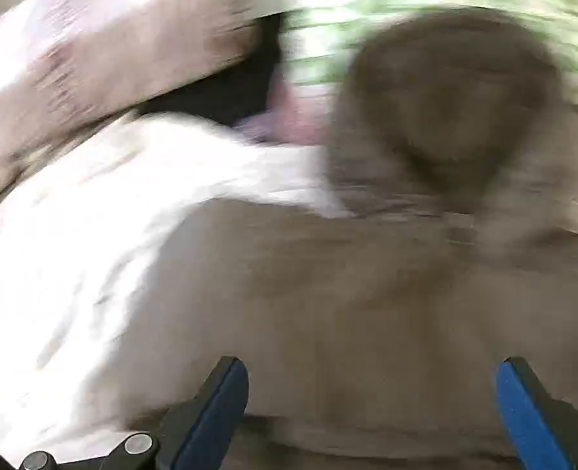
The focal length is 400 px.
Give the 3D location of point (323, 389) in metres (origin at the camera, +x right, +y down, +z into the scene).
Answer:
(0.017, 0.087, 0.211)

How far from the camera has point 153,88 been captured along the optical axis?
0.54 meters

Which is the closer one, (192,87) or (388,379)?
(388,379)

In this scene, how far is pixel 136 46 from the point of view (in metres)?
0.48

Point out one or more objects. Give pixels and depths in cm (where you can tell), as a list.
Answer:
- grey-brown hooded puffer jacket (441,290): 25.4 cm
- pink striped pillow (74,52): 46.4 cm
- white sheet (23,310)

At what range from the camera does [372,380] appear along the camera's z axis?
0.688 feet

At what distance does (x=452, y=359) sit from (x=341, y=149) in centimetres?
23.6

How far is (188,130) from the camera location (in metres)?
0.55

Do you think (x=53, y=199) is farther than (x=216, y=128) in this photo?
No

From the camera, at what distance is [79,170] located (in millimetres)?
521

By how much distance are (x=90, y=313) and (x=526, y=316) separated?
376 millimetres

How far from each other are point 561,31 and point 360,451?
481 millimetres

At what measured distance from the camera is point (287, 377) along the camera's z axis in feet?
0.72

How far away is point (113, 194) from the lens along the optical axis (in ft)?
1.64

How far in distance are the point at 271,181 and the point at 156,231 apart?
0.16 metres

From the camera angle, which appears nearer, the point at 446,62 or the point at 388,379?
the point at 388,379

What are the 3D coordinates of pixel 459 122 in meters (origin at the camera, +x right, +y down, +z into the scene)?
(0.175, -0.122, 0.380)

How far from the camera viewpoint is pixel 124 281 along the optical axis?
0.39 m
